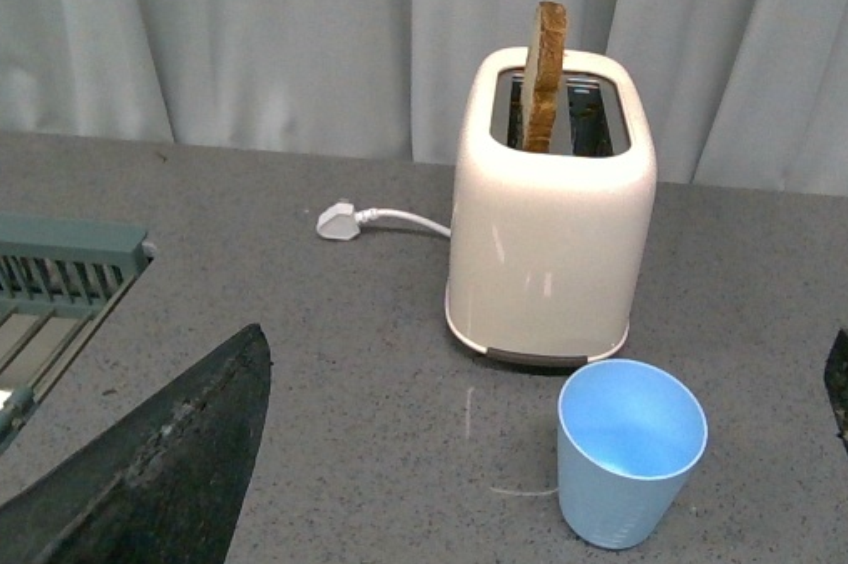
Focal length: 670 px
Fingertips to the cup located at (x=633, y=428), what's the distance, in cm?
31.3
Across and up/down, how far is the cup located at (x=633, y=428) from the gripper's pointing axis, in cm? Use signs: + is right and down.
7.9, 22.8
